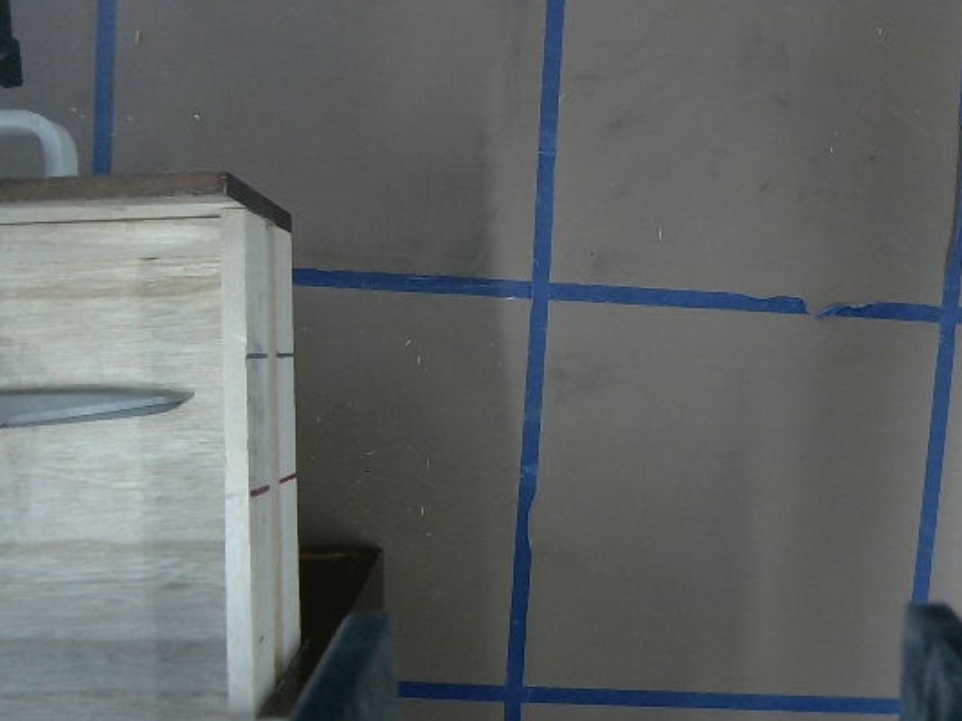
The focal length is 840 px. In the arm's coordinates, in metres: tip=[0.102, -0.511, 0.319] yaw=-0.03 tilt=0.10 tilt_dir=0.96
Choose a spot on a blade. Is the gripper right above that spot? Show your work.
Blade: pixel (29, 408)
Spot straight below the gripper: (577, 409)
Error right in the picture ~ -0.233 m
Error up in the picture ~ 0.022 m
Picture right, in the arm's axes = (cos(yaw), sin(yaw)) = (cos(-0.03), sin(-0.03)) = (1.000, -0.030)
Picture up, in the arm's axes = (-sin(yaw), cos(yaw)) = (0.030, 1.000)
Move = error right * picture right + error up * picture up = -0.233 * (1.000, -0.030) + 0.022 * (0.030, 1.000) = (-0.232, 0.029) m
Goal = tip + move = (0.102, -0.511) + (-0.232, 0.029) = (-0.130, -0.482) m
Length of the move = sqrt((-0.232)**2 + 0.029**2) = 0.234 m
Lined up (within 0.02 m)? 0.234 >= 0.02, so no
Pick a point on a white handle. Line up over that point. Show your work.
White handle: pixel (58, 146)
Spot straight below the gripper: (577, 409)
Error right in the picture ~ -0.208 m
Error up in the picture ~ 0.128 m
Picture right, in the arm's axes = (cos(yaw), sin(yaw)) = (cos(-0.03), sin(-0.03)) = (1.000, -0.030)
Picture up, in the arm's axes = (-sin(yaw), cos(yaw)) = (0.030, 1.000)
Move = error right * picture right + error up * picture up = -0.208 * (1.000, -0.030) + 0.128 * (0.030, 1.000) = (-0.204, 0.134) m
Goal = tip + move = (0.102, -0.511) + (-0.204, 0.134) = (-0.102, -0.377) m
Length of the move = sqrt((-0.204)**2 + 0.134**2) = 0.244 m
Lined up already (within 0.02 m)? 0.244 >= 0.02, so no
